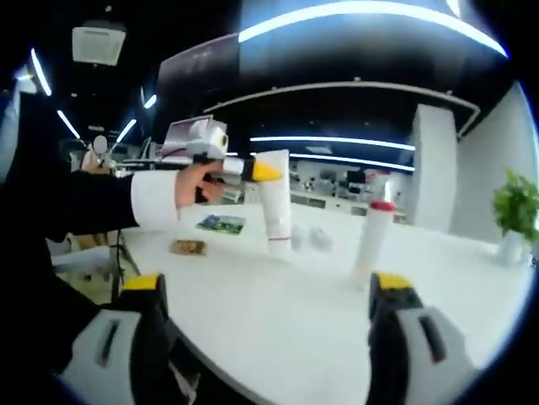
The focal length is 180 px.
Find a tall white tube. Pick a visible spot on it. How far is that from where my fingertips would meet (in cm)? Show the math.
Where the fingertips would meet: at (283, 271), depth ≈ 12.8 cm
Tall white tube: at (274, 191), depth ≈ 29.7 cm
Forward = object depth - fingertip depth = 29.7 - 12.8 = 16.9 cm
Right of the fingertips ≈ -0.2 cm
Down from the fingertips ≈ -6.8 cm
Distance = sqrt(forward^2 + right^2 + down^2) = sqrt(16.9^2 + (-0.2)^2 + (-6.8)^2) = 18.2 cm
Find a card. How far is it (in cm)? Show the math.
Location: (223, 224)
Opposite edges: (200, 221), (243, 226)
Size in pixels = sqrt((243 - 200)^2 + (226 - 221)^2) = 43 px
Real size ≈ 12.4 cm
Distance = focal length * real size / size in pixels = 180 * 12.4 / 43 = 51.9 cm
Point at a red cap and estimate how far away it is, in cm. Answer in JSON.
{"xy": [382, 206], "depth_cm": 19.5}
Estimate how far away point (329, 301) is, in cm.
18.9
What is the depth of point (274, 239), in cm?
30.3
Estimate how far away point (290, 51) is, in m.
1.93
